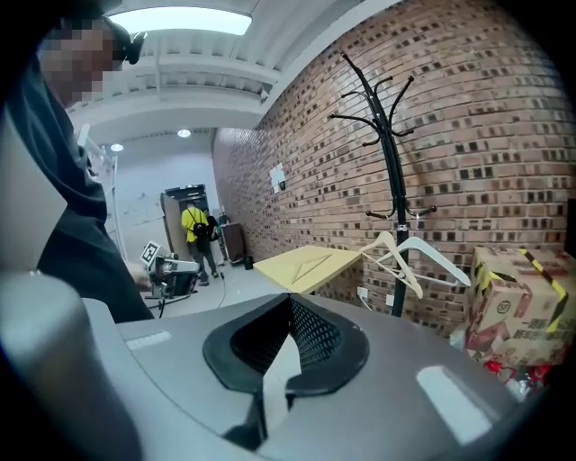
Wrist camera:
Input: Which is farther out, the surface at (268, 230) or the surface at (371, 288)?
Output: the surface at (268, 230)
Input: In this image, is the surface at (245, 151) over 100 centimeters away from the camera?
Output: yes
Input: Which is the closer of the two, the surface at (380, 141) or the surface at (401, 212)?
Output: the surface at (401, 212)
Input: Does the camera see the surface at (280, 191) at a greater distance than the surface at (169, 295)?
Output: yes
